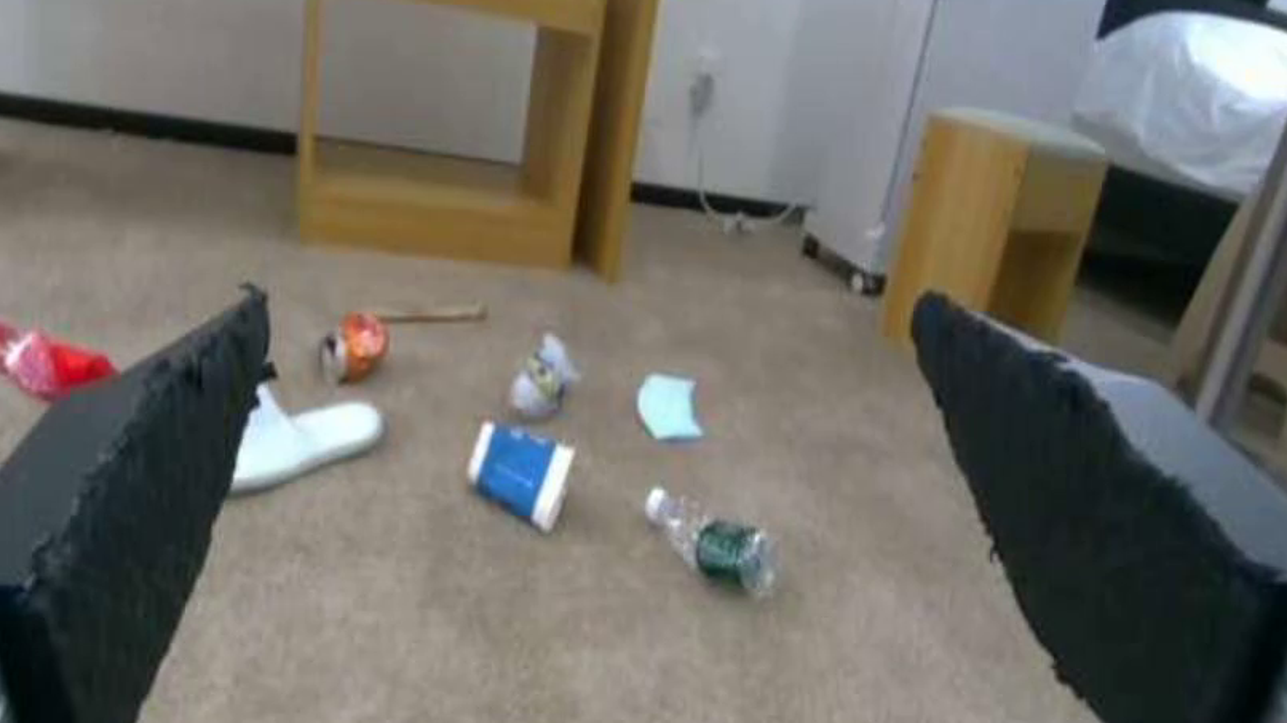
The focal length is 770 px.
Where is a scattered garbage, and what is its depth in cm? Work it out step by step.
Location: (521, 471)
Edges: (469, 459), (566, 491)
Size in the image = √((566 - 469)² + (491 - 459)²) = 102 px
Physical size ≈ 12.3 cm
Depth = focal length · physical size / size in the image = 770 · 12.3 / 102 = 92.9 cm
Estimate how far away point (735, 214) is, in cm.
246.3
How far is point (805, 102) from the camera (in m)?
2.459
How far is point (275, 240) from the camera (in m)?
1.528
